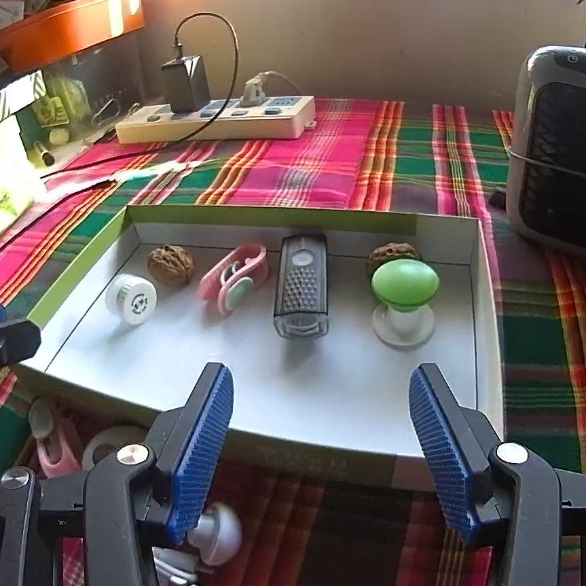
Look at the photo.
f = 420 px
Cropping away the half of the image without the white round cap at column 131, row 295, which half would be kept, left or right? left
Measuring horizontal pixel position from the image's left edge, is the black bike light at column 302, row 286 nearer to that edge than the white round cap at column 131, row 295? no
